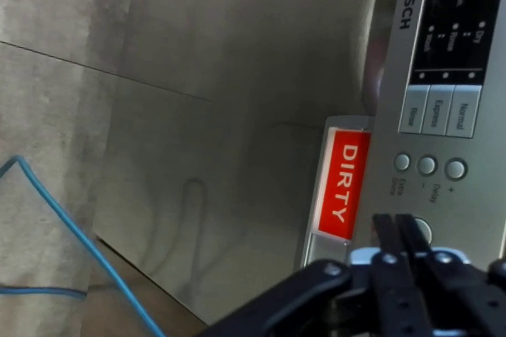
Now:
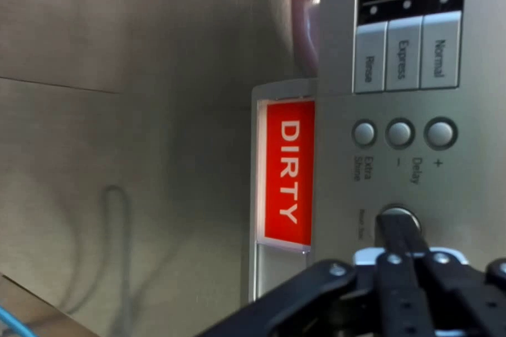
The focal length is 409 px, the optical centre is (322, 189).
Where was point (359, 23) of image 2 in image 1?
[410, 83]
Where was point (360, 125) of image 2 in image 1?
[400, 155]
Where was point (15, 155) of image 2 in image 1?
[127, 142]
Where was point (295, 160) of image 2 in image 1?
[350, 174]
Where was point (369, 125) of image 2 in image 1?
[406, 156]
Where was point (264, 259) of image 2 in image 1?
[315, 246]
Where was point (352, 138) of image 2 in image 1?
[393, 164]
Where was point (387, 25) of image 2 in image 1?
[429, 87]
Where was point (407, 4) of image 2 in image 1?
[445, 75]
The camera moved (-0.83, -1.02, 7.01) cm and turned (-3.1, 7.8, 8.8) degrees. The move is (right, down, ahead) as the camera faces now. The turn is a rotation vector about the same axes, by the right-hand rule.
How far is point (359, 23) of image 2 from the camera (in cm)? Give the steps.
Match in image 1: (410, 83)
Lens distortion: small
Without the rotation = (410, 83) rotated by (3.1, -7.8, -8.8) degrees = (335, 53)
Shift in y = 53 − 23 = 30 px
Pixels from centre = 53 − 189 = -136 px
Depth = (focal length × move down − pixels from centre × move ahead) ÷ shift = (409 × (-1.02) − (-136) × 7.01) ÷ 30 = (-417.18 − (-953.36)) ÷ 30 = 536.18 ÷ 30 = 17.9 cm
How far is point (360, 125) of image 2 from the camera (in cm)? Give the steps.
Match in image 1: (400, 155)
Lens distortion: small
Without the rotation = (400, 155) rotated by (3.1, -7.8, -8.8) degrees = (336, 126)
Shift in x = 336 − 360 = -24 px
Pixels from centre = 336 − 322 = 14 px
Depth = (focal length × move right − pixels from centre × move ahead) ÷ shift = (409 × (-0.83) − 14 × 7.01) ÷ (-24) = (-339.47 − 98.14) ÷ (-24) = -437.61 ÷ (-24) = 18.2 cm
